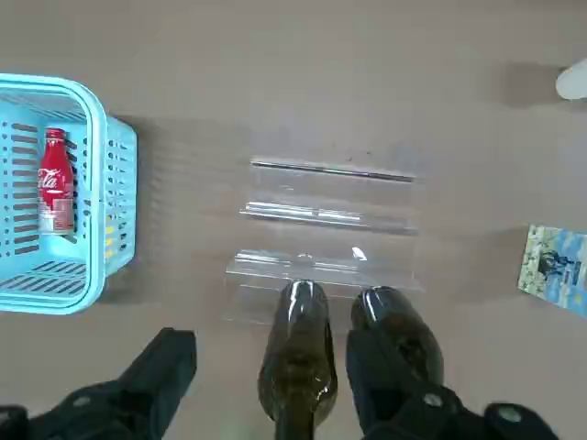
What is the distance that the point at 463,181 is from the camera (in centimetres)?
63.1

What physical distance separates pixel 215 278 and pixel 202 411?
0.906 ft

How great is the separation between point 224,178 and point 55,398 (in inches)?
22.23

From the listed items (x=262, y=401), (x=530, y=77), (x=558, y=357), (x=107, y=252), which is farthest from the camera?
(x=558, y=357)

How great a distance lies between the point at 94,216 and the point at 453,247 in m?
0.59

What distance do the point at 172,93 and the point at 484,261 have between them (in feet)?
2.10

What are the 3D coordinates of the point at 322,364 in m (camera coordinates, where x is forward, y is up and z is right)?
(0.306, -0.122, 0.022)

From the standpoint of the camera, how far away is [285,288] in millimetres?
491

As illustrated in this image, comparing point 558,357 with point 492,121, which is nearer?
point 492,121

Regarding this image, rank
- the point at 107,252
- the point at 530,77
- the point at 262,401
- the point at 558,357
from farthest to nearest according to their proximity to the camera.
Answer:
the point at 558,357 → the point at 530,77 → the point at 107,252 → the point at 262,401

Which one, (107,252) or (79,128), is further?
(79,128)

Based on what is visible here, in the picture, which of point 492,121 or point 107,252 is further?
point 492,121

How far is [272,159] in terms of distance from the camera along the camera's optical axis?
635 millimetres

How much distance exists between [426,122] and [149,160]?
0.50 m

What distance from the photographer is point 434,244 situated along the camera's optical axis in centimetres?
64.6

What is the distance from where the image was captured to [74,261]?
0.65 meters

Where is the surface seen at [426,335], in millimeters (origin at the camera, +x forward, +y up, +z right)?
(371, -117, 137)

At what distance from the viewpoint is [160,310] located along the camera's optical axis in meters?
0.68

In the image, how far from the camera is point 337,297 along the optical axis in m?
0.66

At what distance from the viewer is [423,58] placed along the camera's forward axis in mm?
607

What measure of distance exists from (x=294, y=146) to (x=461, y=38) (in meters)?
0.34

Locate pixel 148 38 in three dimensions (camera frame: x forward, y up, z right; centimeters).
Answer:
(61.6, 32.4, -26.0)

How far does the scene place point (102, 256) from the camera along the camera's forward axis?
48.9 centimetres
